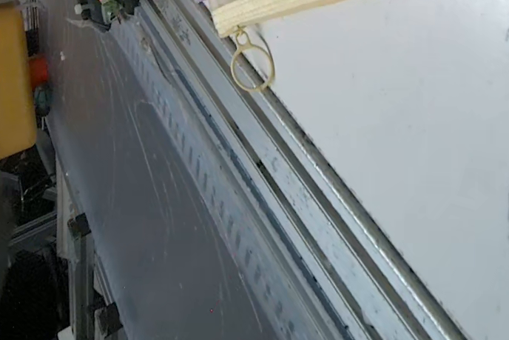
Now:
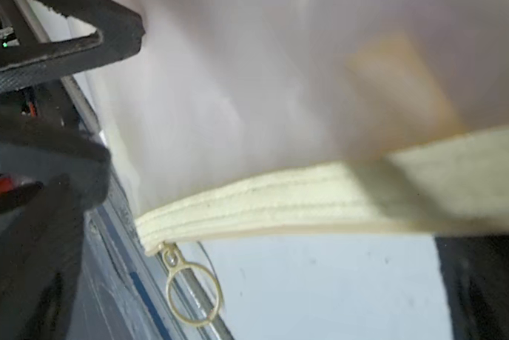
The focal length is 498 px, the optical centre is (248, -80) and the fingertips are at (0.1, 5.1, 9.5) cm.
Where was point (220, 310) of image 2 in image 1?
[269, 83]
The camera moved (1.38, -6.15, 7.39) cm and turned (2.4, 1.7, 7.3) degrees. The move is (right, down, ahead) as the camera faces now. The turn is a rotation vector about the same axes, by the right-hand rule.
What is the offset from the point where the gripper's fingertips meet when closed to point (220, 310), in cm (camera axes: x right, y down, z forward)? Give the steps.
Match in image 1: (269, 83)
Lens distortion: small
Corrected for the turn = (269, 83) rotated by (-2.4, -1.7, -7.3) degrees = (277, 103)
Shift in y = 103 - 310 = -207 px
Pixels from centre = 103 - (-80) = 183 px
Depth = (focal length * move down - pixels from centre * move ahead) / shift = (498 * (-6.15) - 183 * 7.39) / (-207) = (-3062.7 - 1352.37) / (-207) = -4415.07 / (-207) = 21.3 cm
Right of the camera ~ -1.3 cm
Down from the camera ~ 15.6 cm
Offset = (right, down, depth) - fingertips = (-1.3, 15.6, 21.3) - (0.1, 5.1, 9.5) = (-1.4, 10.5, 11.8) cm
Would closing now pinch that exact spot? no
